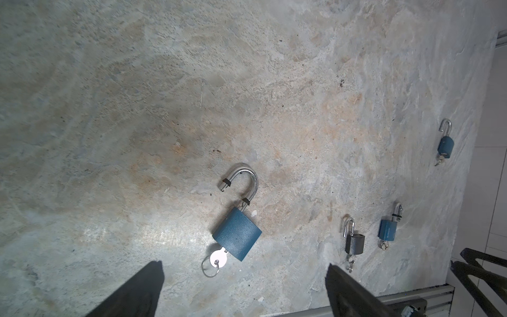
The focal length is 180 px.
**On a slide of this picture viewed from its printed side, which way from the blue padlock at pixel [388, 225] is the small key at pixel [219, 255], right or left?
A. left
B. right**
A.

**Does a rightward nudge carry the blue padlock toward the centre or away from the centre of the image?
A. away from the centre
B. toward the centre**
A.

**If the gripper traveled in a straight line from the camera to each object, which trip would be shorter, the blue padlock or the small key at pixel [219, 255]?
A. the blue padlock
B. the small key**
B.

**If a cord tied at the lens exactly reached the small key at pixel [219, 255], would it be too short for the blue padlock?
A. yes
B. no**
A.

